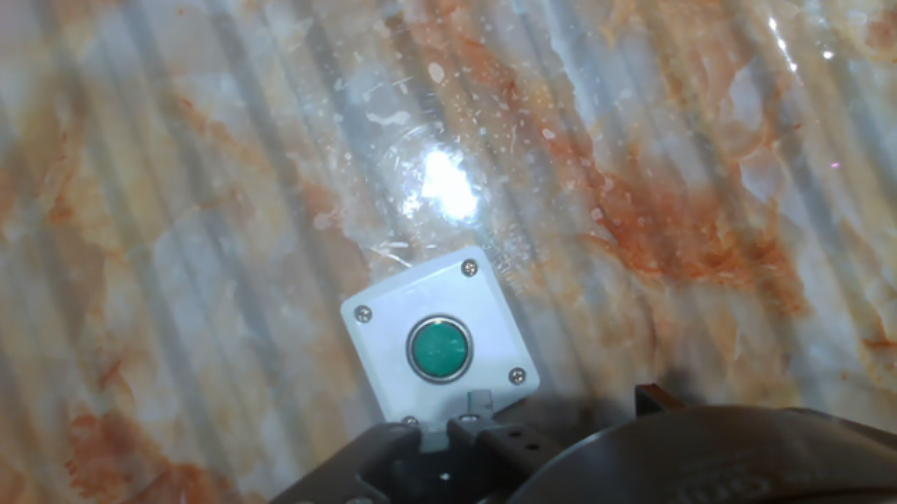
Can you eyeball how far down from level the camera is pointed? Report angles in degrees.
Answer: 87°
